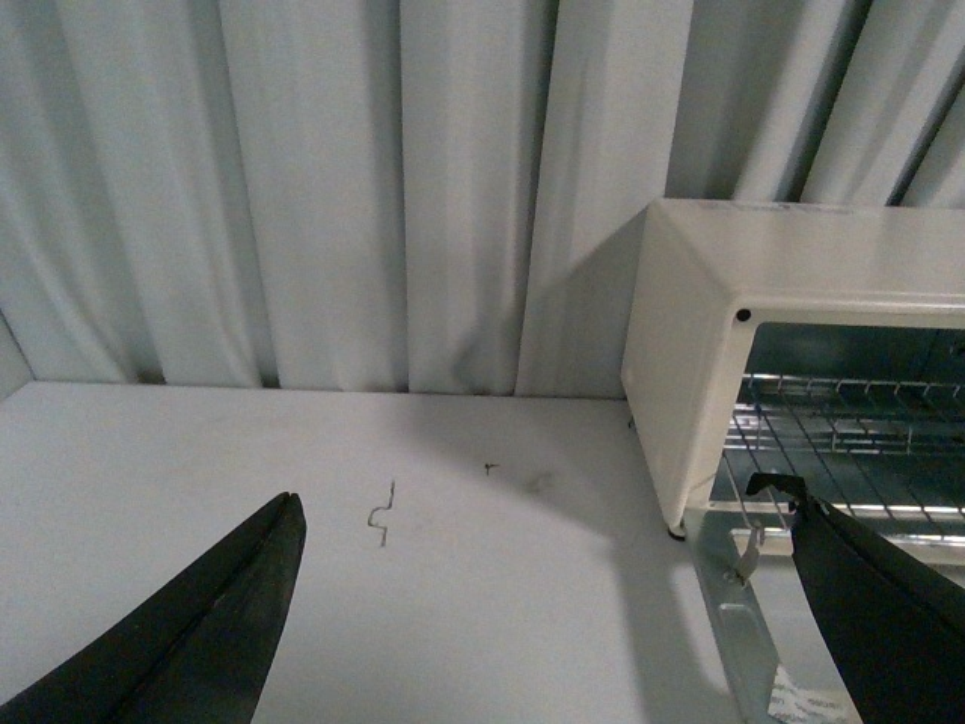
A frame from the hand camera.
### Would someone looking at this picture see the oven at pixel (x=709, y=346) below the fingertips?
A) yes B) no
B

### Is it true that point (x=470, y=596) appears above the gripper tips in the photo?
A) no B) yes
A

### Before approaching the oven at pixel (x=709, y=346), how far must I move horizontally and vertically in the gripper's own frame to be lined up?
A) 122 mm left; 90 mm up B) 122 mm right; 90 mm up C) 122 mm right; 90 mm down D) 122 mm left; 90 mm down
C

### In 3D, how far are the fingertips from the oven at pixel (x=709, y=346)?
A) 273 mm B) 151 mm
A

